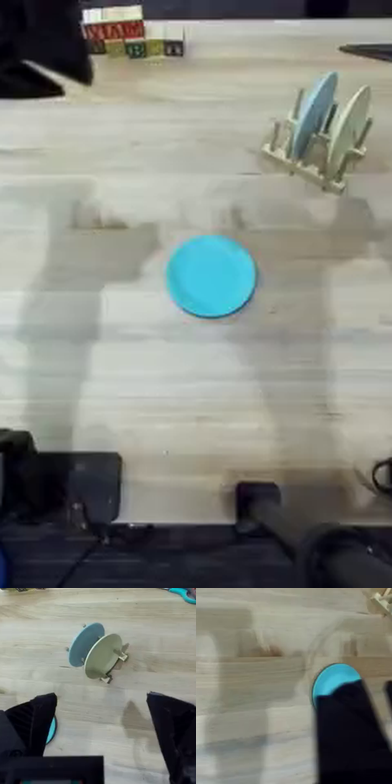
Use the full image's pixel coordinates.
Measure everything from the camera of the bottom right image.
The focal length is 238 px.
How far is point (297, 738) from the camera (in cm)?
45.5
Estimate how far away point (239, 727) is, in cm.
40.4
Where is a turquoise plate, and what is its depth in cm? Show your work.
Position in the image: (332, 679)
Edge pixels: (311, 692), (352, 667)
Size in pixels = sqrt((352 - 311)**2 + (692 - 667)**2) = 48 px
True size ~ 9.9 cm
Distance from the camera = focal length * true size / size in pixels = 238 * 9.9 / 48 = 49.1 cm
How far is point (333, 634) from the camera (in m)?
0.471
